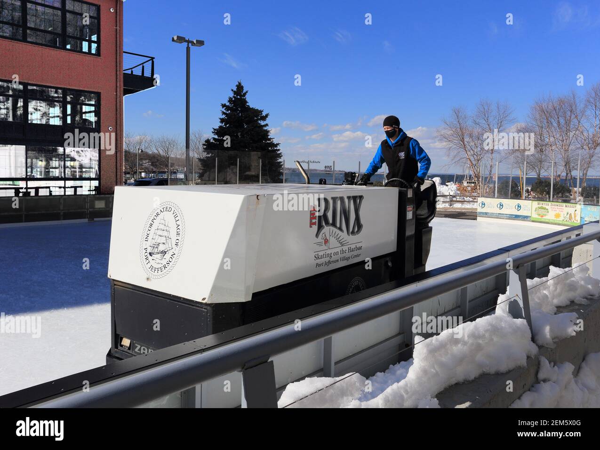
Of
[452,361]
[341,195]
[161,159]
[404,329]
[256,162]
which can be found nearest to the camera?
[452,361]

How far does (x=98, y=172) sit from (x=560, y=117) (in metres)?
35.5

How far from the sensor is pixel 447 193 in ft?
155

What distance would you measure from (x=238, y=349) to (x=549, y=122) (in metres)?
45.9

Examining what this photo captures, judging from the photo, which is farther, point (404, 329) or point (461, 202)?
point (461, 202)

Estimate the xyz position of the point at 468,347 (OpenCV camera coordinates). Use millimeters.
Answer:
(1022, 744, 3117)

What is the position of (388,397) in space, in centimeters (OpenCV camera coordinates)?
(42, 83, 246)

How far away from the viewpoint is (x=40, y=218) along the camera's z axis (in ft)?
60.5

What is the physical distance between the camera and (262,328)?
8.64 feet

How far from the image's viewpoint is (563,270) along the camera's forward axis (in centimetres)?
525

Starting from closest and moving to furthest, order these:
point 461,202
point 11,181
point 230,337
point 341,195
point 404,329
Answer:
1. point 230,337
2. point 404,329
3. point 341,195
4. point 11,181
5. point 461,202

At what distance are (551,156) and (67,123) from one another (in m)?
22.1

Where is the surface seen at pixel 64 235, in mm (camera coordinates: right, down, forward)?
(-7124, 306, 15508)

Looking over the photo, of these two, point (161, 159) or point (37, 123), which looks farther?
point (161, 159)

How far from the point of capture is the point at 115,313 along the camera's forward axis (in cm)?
408

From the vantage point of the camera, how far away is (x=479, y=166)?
48243mm

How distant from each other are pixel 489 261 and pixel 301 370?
8.29 feet

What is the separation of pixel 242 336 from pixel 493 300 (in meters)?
3.34

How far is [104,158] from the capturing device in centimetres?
2297

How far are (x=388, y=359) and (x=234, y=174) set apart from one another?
25528mm

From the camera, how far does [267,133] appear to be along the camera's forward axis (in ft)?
146

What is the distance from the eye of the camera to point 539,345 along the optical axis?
11.8ft
